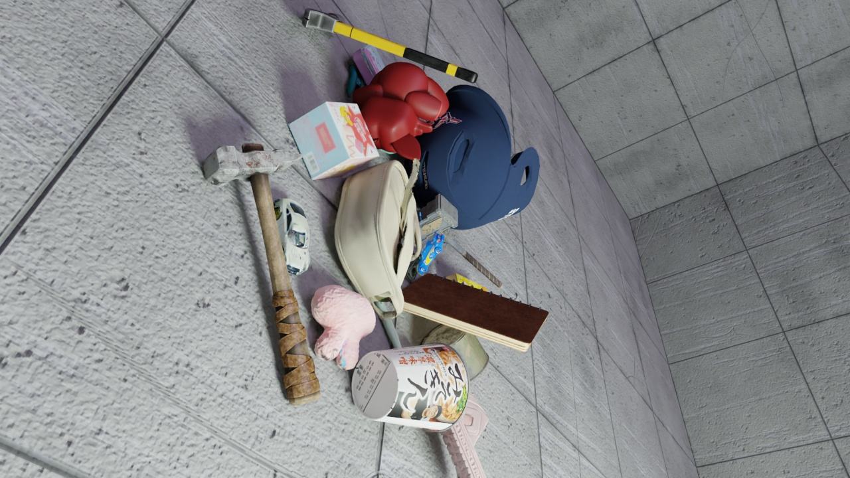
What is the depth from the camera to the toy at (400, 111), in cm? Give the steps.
Edges: (363, 86), (420, 158)
Real span across the view: about 15.7 cm
Span in pixels = sqrt((420 - 363)^2 + (158 - 86)^2) = 92 px
Focal length: about 610 px
Depth = focal length * real span / span in pixels = 610 * 15.7 / 92 = 104.1 cm
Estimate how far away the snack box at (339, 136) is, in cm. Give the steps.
Edges: (298, 151), (364, 121)
Real span across the view: about 11.1 cm
Span in pixels = sqrt((364 - 298)^2 + (151 - 121)^2) = 72 px
Depth = focal length * real span / span in pixels = 610 * 11.1 / 72 = 94.0 cm
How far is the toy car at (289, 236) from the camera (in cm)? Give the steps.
Edges: (287, 198), (302, 273)
Real span across the view: about 10.0 cm
Span in pixels = sqrt((302 - 287)^2 + (273 - 198)^2) = 76 px
Depth = focal length * real span / span in pixels = 610 * 10.0 / 76 = 80.3 cm
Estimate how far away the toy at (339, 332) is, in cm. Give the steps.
Edges: (343, 287), (343, 369)
Real span across the view: about 10.8 cm
Span in pixels = 369 - 287 = 82 px
Depth = focal length * real span / span in pixels = 610 * 10.8 / 82 = 80.3 cm
